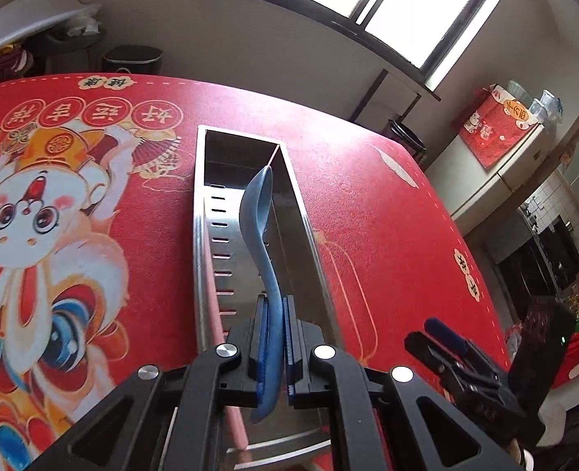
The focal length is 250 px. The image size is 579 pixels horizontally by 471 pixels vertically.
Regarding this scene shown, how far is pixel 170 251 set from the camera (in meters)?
0.186

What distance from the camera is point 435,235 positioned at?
1.362ft

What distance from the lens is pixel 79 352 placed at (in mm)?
110

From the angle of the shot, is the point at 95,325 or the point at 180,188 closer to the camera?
the point at 95,325

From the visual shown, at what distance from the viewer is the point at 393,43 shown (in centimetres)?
111.3

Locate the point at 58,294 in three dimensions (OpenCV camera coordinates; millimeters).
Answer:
(-163, 42, 121)

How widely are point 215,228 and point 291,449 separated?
0.185m

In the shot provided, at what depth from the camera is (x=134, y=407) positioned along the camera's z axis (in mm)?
44

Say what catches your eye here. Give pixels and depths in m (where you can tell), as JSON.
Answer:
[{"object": "long steel utensil tray", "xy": [204, 226], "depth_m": 0.169}, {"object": "pink stick-like utensil", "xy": [214, 313]}, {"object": "blue spoon", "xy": [258, 218], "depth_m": 0.147}]

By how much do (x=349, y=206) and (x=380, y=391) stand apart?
0.937 ft

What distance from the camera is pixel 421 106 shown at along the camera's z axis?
136.2cm

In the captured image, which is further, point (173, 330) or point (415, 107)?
point (415, 107)

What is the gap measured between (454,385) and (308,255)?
5.87 inches

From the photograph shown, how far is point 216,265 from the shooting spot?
0.647 feet

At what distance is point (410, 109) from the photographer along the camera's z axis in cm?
136.9

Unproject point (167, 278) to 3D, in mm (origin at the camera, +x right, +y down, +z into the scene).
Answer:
(-90, 32, 173)

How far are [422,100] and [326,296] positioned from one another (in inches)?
66.67

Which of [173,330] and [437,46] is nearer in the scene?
[173,330]
